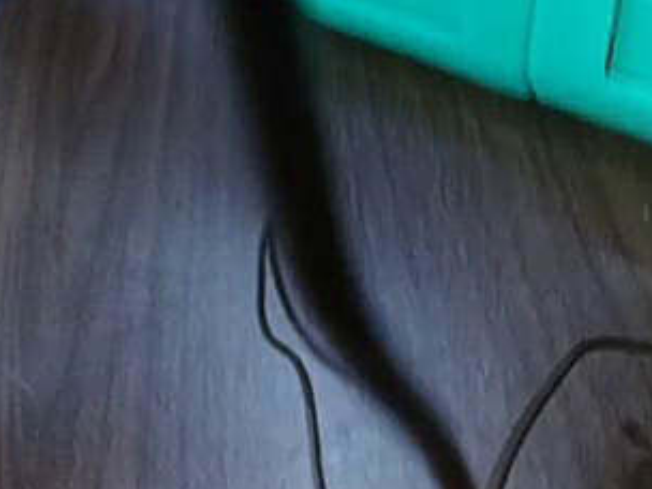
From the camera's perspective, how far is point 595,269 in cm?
13.9

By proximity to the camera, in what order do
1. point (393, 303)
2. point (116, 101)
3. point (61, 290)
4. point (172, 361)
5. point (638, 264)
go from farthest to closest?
point (116, 101)
point (61, 290)
point (172, 361)
point (393, 303)
point (638, 264)

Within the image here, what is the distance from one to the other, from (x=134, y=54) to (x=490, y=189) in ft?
0.47

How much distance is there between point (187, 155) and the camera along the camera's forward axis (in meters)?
0.21

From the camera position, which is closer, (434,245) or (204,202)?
(434,245)

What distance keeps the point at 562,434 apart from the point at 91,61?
0.21m

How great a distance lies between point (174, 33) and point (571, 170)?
0.14 metres

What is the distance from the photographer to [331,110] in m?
0.19

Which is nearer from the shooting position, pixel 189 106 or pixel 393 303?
pixel 393 303

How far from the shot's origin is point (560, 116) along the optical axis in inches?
6.10

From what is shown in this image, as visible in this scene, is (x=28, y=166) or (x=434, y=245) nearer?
(x=434, y=245)

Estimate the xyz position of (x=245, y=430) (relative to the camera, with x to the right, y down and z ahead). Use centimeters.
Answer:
(-1.9, 4.3, 16.5)

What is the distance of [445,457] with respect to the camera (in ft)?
0.46

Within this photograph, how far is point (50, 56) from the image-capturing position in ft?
0.88

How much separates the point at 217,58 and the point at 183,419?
108 millimetres

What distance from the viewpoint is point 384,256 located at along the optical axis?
0.16 metres

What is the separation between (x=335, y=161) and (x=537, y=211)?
54mm

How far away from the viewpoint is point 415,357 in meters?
0.15

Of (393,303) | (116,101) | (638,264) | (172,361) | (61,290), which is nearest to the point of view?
(638,264)

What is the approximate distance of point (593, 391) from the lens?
13.1cm

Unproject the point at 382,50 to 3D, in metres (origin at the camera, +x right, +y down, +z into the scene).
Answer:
(0.015, -0.051, 0.187)

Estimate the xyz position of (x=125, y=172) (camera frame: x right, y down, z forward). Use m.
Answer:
(-0.062, -0.021, 0.219)

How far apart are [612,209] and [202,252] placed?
0.341ft
